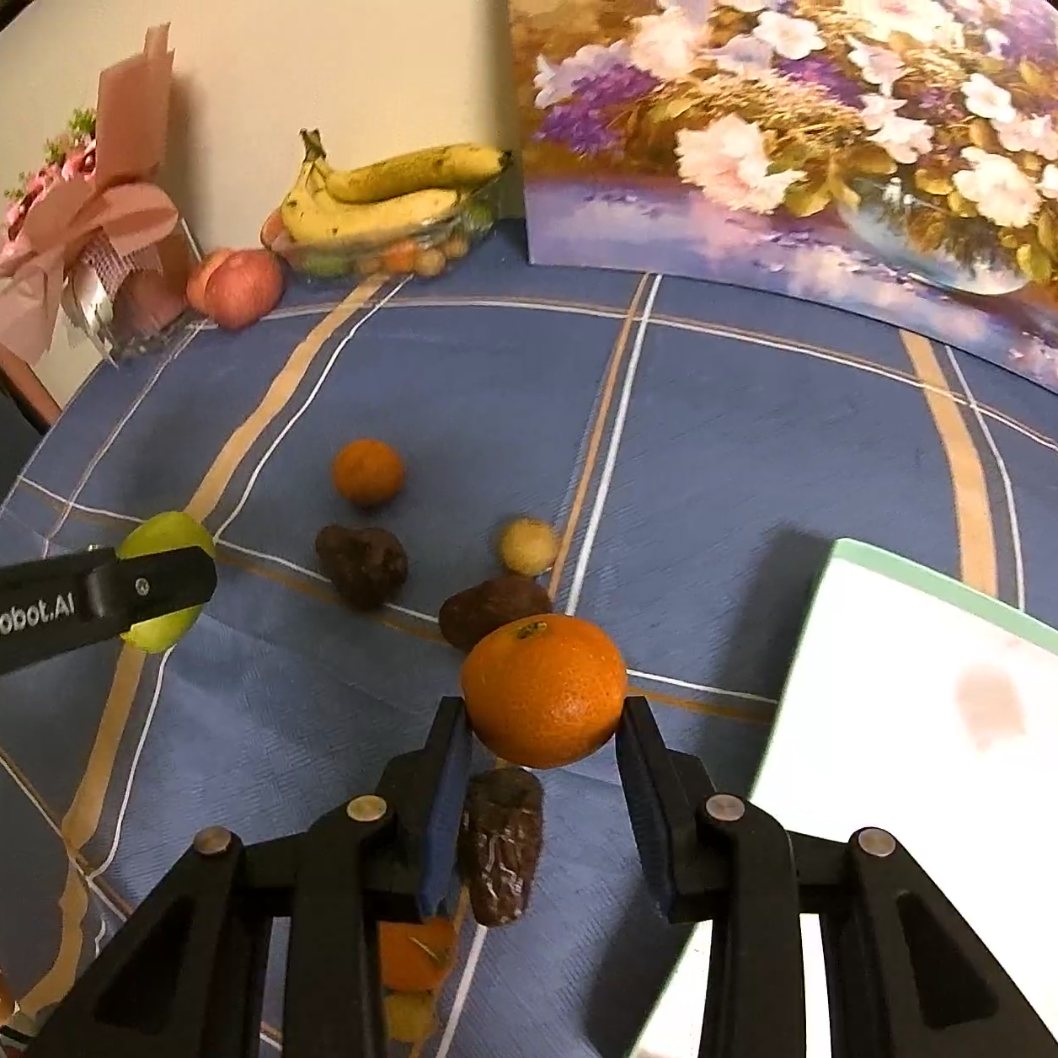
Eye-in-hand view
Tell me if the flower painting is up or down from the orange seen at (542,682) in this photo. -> Up.
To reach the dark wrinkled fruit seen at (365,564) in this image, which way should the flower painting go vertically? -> Down.
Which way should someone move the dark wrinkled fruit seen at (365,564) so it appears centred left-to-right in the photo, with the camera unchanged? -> Right.
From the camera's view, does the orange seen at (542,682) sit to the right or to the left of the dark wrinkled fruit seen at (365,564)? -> Right.
